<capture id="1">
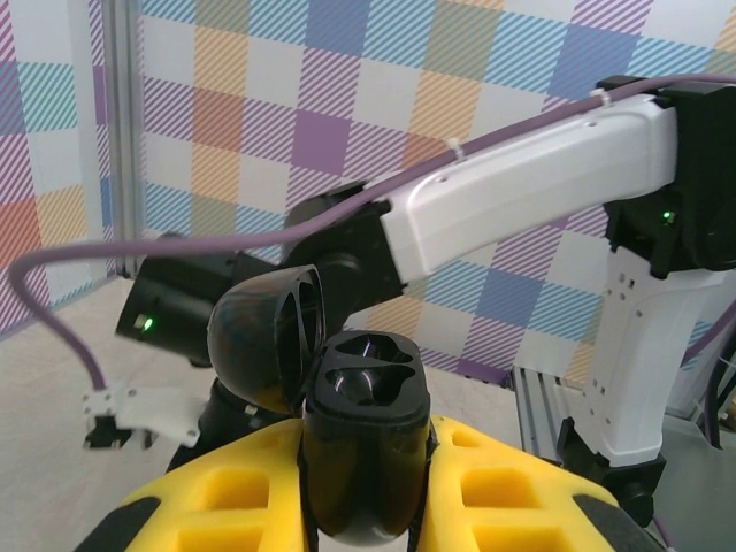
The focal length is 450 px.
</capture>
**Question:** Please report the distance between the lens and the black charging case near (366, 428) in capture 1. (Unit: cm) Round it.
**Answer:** Depth: 6cm.

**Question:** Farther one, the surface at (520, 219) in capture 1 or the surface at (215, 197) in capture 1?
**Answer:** The surface at (215, 197) in capture 1, by depth.

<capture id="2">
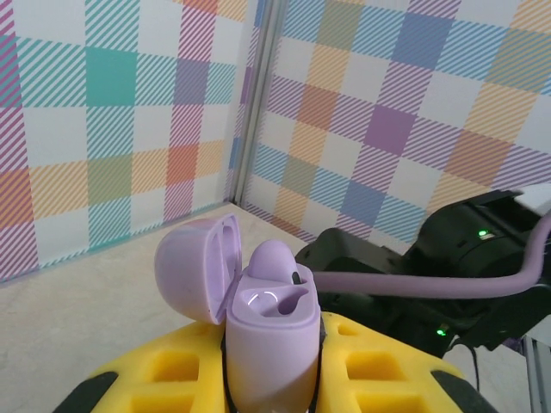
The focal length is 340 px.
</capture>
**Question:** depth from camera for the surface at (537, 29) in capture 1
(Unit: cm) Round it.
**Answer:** Around 59cm.

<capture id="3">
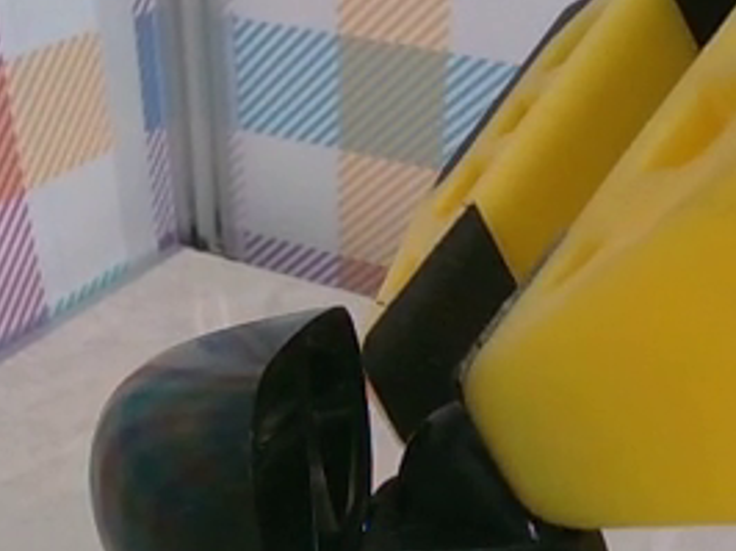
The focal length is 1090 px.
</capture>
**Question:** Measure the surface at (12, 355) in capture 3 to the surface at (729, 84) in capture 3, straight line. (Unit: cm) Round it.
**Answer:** Just about 68cm.

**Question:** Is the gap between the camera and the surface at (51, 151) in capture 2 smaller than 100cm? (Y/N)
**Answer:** Y

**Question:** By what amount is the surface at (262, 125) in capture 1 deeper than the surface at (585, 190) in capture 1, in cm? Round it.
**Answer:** Around 45cm, I think.

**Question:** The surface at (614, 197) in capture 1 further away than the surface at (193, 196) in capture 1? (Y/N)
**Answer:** N

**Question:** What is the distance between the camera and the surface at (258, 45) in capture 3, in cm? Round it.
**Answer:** About 84cm.

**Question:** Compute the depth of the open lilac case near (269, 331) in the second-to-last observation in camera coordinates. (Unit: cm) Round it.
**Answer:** That's 6cm.

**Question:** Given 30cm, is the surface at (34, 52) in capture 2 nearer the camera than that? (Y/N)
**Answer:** N

